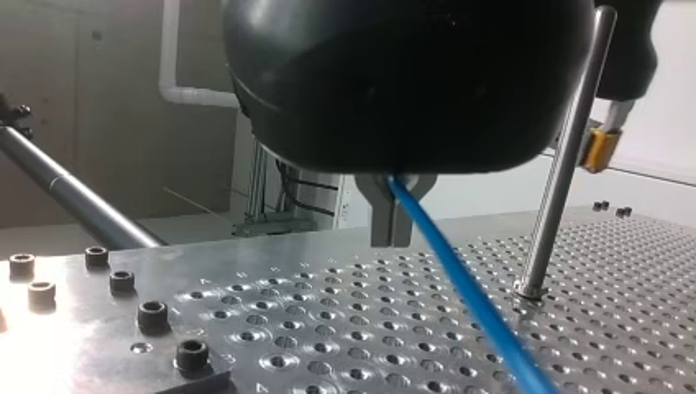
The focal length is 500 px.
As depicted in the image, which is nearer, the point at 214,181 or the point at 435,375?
the point at 435,375

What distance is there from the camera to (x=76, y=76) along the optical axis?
2090 mm

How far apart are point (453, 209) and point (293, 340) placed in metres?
1.260

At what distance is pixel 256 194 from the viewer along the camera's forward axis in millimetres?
2066

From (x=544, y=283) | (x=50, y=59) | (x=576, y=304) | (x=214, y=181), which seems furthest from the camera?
(x=214, y=181)

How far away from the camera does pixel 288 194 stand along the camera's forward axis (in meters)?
2.170

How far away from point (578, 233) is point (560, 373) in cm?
31.2

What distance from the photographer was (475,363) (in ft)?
0.657

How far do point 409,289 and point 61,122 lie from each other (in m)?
2.256

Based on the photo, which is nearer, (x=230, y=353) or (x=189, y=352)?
(x=189, y=352)

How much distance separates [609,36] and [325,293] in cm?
19.1

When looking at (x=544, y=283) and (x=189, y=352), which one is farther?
(x=544, y=283)

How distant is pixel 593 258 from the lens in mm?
397

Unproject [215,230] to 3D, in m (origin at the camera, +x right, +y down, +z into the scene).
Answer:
(-0.674, 0.088, 2.440)

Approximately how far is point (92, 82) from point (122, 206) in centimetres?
57.6

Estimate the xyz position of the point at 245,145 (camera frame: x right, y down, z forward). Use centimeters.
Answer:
(-58.3, -36.3, 268.7)

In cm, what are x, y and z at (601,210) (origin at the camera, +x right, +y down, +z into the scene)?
(32.1, -0.2, 64.9)

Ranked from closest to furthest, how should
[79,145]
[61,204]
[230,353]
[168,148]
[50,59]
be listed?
[230,353]
[61,204]
[50,59]
[79,145]
[168,148]

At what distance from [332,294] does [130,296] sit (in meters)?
0.089

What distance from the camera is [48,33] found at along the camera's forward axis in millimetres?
1972

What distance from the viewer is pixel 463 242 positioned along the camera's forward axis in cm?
38.0

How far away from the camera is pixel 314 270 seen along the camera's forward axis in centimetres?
27.0

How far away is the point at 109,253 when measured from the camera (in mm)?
243
